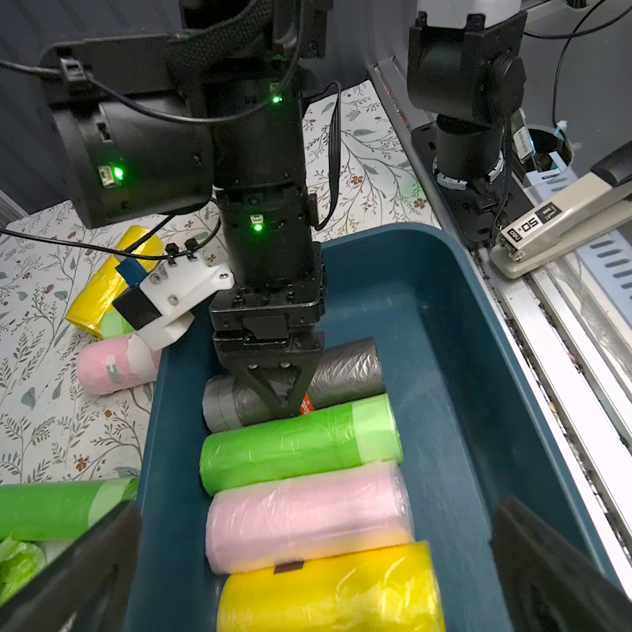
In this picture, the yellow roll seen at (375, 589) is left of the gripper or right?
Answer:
right
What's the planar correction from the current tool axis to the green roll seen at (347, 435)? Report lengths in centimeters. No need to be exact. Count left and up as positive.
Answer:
-2, -9
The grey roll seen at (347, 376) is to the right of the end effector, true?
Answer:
Yes
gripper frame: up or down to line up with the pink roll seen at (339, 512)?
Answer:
down
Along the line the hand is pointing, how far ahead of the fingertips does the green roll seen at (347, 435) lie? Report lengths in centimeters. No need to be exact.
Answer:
12
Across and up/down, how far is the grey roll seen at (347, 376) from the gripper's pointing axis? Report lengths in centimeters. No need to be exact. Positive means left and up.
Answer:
-3, -7
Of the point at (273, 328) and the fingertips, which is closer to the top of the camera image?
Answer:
The point at (273, 328)
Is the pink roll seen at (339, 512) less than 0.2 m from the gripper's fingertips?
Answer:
Yes
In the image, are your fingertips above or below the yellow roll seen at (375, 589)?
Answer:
Above
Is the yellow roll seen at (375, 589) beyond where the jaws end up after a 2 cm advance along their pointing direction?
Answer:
Yes
